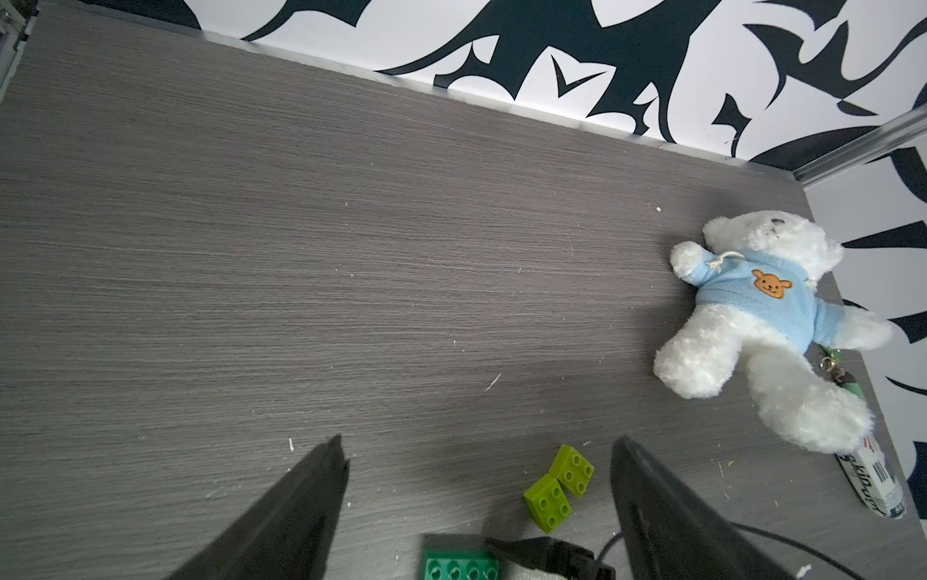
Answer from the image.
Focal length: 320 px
Tell me the distance from the viewpoint to the green brick at (x=545, y=498).
A. 11.8 inches
B. 22.8 inches
Answer: A.
Exercise: find the lateral displacement from the fingertips to the green brick at (x=545, y=498).
A. left 2.7 inches
B. right 2.7 inches
Answer: B.
Robot, how far up or down in your own frame do you need to shift to line up with the green brick at (x=545, y=498)?
A. up 8.5 inches
B. down 8.5 inches
Answer: B.
